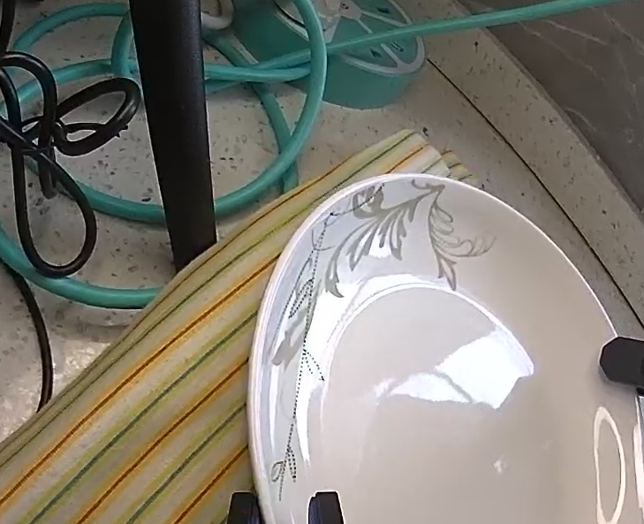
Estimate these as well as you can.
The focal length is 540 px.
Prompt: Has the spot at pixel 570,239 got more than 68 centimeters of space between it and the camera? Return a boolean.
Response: False

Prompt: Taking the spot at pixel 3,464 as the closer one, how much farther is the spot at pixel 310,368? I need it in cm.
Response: 5 centimeters

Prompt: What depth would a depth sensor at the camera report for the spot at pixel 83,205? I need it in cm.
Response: 15 centimeters

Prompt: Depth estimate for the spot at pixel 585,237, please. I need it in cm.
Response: 37 centimeters

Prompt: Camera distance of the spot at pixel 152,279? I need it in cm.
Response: 19 centimeters

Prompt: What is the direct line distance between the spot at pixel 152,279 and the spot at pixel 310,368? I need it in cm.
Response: 7 centimeters

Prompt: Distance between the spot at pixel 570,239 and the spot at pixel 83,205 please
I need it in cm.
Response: 33 centimeters

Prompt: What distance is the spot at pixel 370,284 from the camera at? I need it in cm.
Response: 18 centimeters

